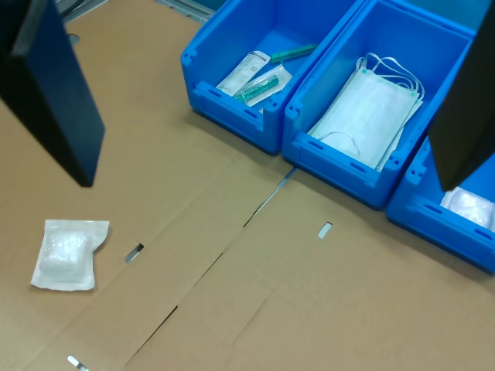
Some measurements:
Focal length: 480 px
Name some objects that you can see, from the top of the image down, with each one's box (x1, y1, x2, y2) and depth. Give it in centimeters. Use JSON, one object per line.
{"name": "blue plastic bin", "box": [282, 0, 475, 209], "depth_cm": 64.6}
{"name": "blue plastic bin", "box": [181, 0, 364, 155], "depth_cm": 68.8}
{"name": "green syringe", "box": [271, 44, 318, 64], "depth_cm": 73.0}
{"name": "white gauze packet", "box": [217, 51, 271, 97], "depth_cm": 72.3}
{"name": "white face mask", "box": [310, 53, 424, 170], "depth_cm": 66.9}
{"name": "green syringe", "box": [234, 75, 279, 104], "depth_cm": 68.9}
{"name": "blue plastic bin", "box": [386, 139, 495, 274], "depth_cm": 55.5}
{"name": "white gauze packet", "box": [440, 187, 495, 232], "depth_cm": 60.4}
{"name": "white gauze packet", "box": [31, 220, 109, 291], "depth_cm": 50.1}

